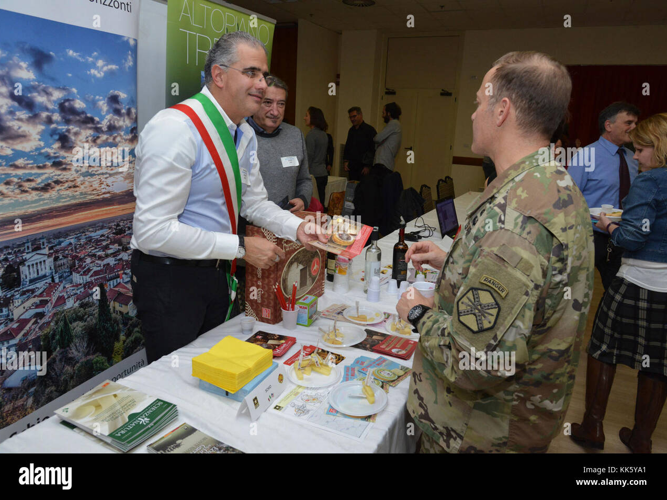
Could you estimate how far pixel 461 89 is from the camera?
8.94 m

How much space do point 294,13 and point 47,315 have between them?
24.2 feet

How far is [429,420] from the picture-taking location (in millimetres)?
1210

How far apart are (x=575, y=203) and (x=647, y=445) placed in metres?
2.11

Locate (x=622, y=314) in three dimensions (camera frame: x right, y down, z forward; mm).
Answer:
(1497, 332, 2331)

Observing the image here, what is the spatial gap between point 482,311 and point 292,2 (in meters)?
7.49

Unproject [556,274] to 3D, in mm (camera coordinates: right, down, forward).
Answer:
(494, 55, 994)

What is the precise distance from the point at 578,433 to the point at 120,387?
2.41 meters

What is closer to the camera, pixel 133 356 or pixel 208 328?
pixel 208 328

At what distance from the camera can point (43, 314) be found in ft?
6.78

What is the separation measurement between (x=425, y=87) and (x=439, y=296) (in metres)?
9.10

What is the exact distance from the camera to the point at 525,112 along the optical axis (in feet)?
3.45

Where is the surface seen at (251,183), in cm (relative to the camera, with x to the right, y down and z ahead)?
(-38, -31, 209)

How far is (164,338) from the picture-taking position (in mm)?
1761

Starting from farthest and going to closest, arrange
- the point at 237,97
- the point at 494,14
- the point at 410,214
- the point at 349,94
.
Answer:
1. the point at 349,94
2. the point at 494,14
3. the point at 410,214
4. the point at 237,97

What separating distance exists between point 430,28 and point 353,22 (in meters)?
1.51

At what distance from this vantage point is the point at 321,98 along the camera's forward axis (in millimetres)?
9531

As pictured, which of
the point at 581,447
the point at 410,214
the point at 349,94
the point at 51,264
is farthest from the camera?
the point at 349,94

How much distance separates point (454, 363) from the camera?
3.44 ft

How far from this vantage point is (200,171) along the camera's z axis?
166 centimetres

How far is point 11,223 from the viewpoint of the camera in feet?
6.12

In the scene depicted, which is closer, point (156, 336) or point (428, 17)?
point (156, 336)

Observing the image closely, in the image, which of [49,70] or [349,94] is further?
[349,94]
